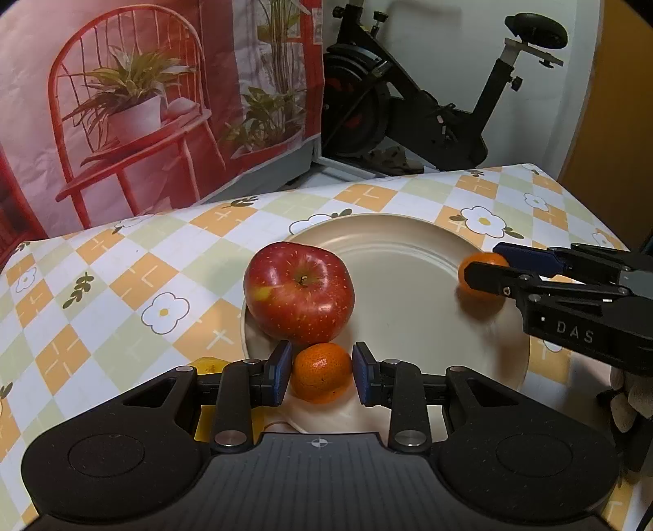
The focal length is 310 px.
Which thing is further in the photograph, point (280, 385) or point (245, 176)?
point (245, 176)

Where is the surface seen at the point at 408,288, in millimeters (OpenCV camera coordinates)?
(69, 10, 229)

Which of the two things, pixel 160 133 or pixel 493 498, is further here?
pixel 160 133

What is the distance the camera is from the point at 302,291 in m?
0.164

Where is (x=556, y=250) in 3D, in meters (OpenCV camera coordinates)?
(0.168, -0.018, 0.168)

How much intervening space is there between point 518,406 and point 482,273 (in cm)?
13.2

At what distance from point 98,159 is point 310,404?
0.687m

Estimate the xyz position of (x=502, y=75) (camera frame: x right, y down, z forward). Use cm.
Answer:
(57.7, -63.6, 68.0)

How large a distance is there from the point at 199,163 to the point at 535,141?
1.275m

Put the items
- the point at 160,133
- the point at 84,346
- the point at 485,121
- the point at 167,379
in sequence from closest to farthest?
the point at 167,379 → the point at 84,346 → the point at 160,133 → the point at 485,121

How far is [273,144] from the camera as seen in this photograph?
3.194ft

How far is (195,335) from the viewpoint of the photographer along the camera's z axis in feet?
0.690

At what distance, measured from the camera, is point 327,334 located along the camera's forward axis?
16.8 cm

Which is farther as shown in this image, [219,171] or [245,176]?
[245,176]

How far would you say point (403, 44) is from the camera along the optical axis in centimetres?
101.5

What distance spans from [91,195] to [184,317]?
568 millimetres

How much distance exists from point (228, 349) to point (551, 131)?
1.372m

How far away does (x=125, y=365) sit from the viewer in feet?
0.622

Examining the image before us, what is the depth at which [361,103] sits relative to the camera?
3.431 feet

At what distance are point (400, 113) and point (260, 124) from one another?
532mm

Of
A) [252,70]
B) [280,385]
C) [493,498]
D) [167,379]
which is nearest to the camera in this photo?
[493,498]

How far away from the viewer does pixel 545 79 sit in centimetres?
74.8

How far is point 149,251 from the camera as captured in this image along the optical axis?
0.275 m
